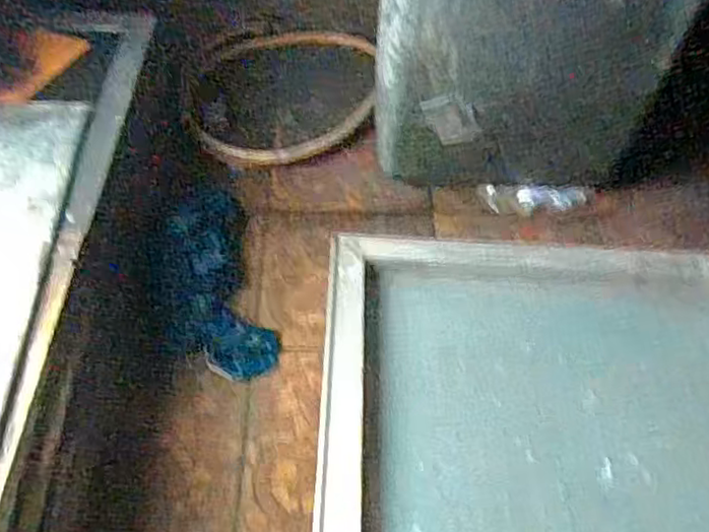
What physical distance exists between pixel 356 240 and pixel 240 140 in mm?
259

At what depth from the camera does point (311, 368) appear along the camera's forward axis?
0.674 metres

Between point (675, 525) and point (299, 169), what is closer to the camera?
point (675, 525)

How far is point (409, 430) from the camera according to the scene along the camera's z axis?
1.946 ft

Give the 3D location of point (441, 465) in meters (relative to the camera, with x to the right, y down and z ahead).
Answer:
(0.074, 0.169, 0.572)

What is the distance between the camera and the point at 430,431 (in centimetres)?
59.5

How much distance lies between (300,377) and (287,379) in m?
0.012

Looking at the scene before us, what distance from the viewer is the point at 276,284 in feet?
2.446

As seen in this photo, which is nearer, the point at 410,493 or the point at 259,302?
the point at 410,493

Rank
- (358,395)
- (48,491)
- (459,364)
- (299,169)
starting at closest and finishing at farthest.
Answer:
(48,491) < (358,395) < (459,364) < (299,169)

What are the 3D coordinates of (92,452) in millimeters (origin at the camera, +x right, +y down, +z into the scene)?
(-215, 153, 555)

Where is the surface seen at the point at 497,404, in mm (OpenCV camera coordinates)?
(133, 129, 630)

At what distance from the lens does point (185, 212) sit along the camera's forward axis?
0.790m

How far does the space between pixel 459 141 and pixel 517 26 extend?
0.472 ft

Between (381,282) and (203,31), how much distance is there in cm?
50.2

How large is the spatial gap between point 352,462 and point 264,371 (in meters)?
0.157

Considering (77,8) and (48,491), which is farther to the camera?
(77,8)

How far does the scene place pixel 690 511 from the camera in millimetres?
554

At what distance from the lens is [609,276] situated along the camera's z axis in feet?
2.472

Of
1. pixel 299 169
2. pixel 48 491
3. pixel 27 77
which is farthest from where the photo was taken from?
pixel 299 169

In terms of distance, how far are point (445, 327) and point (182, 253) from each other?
0.298 metres

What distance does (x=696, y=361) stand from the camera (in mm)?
680

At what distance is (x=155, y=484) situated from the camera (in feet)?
1.869
